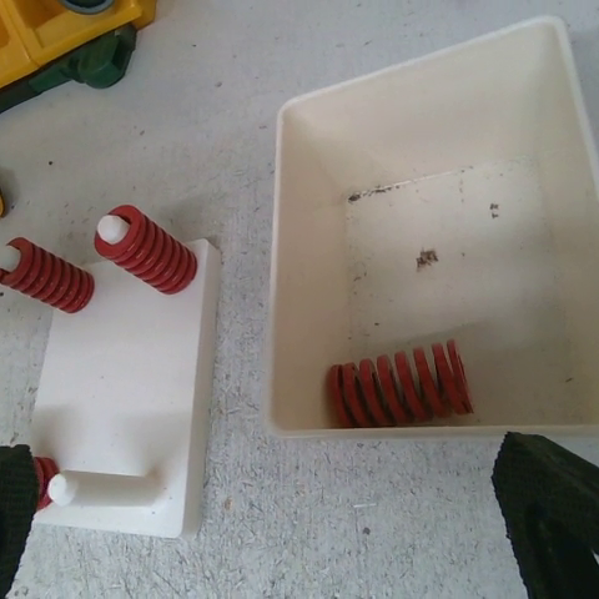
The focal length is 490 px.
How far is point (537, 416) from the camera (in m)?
0.185
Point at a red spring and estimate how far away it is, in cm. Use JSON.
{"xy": [381, 393], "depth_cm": 19.5}
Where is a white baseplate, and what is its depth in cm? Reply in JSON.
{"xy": [122, 404], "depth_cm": 27.0}
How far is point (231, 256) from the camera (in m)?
0.286
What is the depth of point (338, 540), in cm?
20.2
